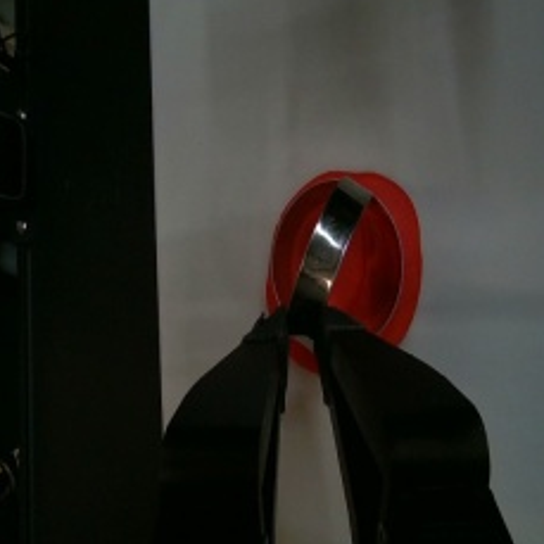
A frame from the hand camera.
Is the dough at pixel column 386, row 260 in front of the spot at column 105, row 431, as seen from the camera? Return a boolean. True
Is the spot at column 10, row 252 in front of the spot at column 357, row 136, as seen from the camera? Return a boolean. False
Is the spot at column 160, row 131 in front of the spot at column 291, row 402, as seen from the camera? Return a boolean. False
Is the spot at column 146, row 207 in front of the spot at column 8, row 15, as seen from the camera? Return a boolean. True
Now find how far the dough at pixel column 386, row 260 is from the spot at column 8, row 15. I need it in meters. 0.293
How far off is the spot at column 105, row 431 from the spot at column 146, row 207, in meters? 0.106
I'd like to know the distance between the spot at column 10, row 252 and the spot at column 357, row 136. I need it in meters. 0.237
